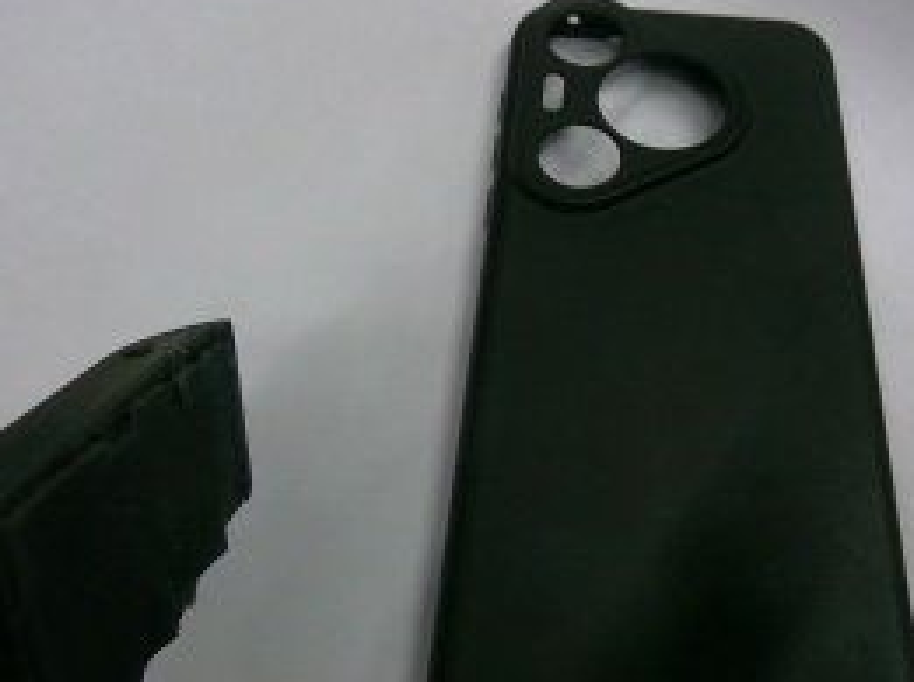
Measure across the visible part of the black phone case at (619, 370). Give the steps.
Real span ≈ 7.5 cm
Edge pixels: (471, 370), (873, 370)
Span in the image = 873 - 471 = 402 px
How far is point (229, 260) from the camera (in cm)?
16.1
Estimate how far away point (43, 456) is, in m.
0.060
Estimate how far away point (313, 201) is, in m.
0.169
